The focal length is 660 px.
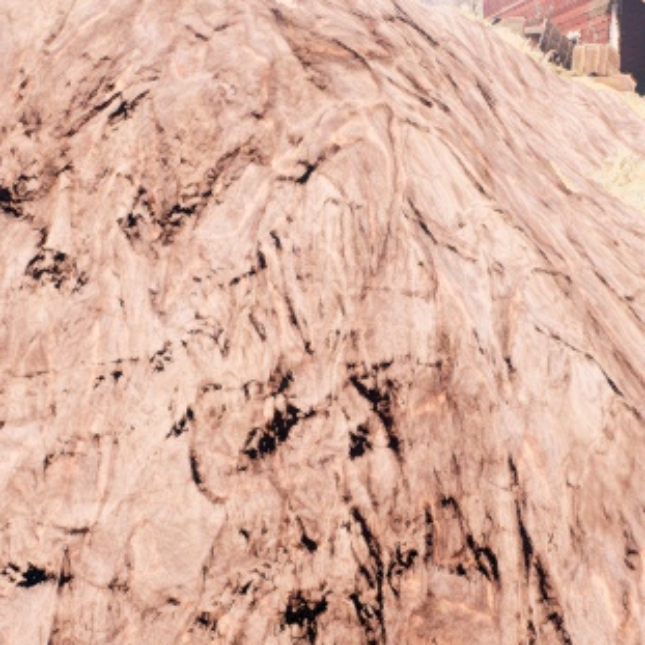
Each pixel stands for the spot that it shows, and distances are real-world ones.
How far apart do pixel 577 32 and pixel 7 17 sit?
59.5ft

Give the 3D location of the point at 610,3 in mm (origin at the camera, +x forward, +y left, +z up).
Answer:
(17007, -7724, 8526)

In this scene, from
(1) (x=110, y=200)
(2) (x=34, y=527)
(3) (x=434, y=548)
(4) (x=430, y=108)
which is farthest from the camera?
(4) (x=430, y=108)

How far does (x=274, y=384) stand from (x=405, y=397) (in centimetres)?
57

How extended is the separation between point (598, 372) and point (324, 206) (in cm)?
156

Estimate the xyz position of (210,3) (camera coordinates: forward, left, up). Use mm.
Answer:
(4032, 636, 1877)

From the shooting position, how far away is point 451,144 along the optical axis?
3.79 meters

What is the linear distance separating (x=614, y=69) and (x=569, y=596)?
12822 millimetres

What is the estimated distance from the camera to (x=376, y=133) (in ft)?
11.3

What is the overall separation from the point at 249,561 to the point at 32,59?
119 inches

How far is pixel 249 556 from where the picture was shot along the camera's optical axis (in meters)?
2.70

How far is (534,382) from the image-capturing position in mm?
2997

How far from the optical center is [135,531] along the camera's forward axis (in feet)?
9.10

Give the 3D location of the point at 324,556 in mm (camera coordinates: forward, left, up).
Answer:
(2677, -19, -944)

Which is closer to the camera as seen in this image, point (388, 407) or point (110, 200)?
point (388, 407)

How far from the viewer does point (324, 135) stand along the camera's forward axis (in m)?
3.39

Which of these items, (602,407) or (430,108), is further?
(430,108)

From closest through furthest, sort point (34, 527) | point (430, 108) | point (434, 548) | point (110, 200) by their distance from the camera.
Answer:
point (434, 548) → point (34, 527) → point (110, 200) → point (430, 108)

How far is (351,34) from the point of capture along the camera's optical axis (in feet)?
13.7

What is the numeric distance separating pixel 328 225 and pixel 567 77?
933cm

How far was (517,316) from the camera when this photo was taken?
3.13 meters

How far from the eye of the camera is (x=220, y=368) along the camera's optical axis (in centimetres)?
294

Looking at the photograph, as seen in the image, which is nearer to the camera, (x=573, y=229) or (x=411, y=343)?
(x=411, y=343)
